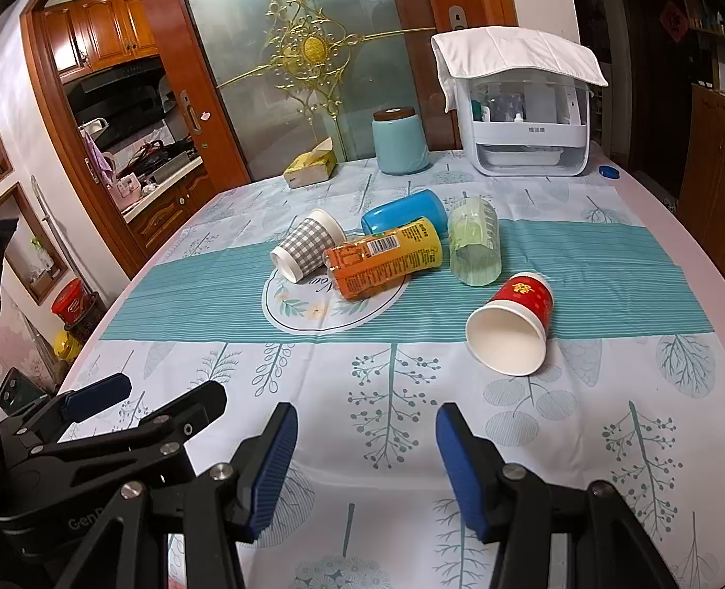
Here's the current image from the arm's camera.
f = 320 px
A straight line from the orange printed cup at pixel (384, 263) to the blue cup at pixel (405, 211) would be 9.9cm long.
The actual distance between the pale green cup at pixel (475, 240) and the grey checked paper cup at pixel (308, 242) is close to 20.4cm.
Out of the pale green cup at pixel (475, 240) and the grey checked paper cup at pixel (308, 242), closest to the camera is the pale green cup.
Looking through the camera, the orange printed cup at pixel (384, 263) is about 34.7cm away.
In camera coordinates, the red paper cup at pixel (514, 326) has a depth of 25.4cm.
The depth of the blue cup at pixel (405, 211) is 40.4cm.
